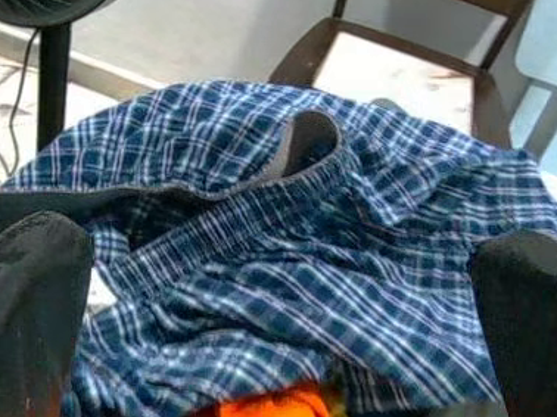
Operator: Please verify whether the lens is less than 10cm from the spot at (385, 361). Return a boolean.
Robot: false
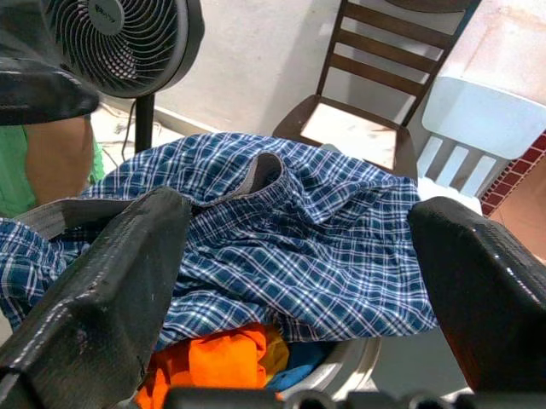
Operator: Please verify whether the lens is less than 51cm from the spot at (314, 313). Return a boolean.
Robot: true
